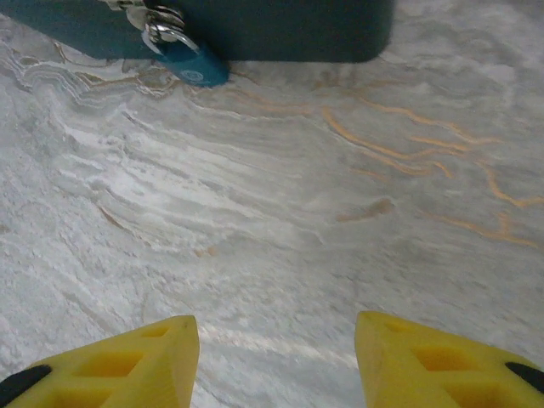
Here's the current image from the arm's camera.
Operator: To point the jaws dead-on at the box at (256, 29), how much should they move horizontally and vertically in the gripper's own frame? Answer in m. Return JSON. Count right and down as positive.
Robot: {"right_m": -0.007, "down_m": -0.079}
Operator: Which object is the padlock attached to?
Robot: The padlock hangs from the metal latch of the dark teal box.
Operator: Find the left/right offset of the small blue padlock at (194, 64) relative to the tips of the gripper. Answer in m. Return JSON. Count right as positive.
Robot: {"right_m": -0.035}
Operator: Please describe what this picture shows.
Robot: The picture shows part of a dark teal box with a blue padlock on its latch, resting on a grey, marble-patterned surface, with two yellow gripper fingers at the bottom of the view.
Operator: How far ahead along the tool axis is the small blue padlock at (194, 64) from the TCP? Answer in m. Return JSON.
Robot: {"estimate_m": 0.086}
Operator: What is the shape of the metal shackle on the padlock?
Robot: The shackle has a curved, U-like shape.
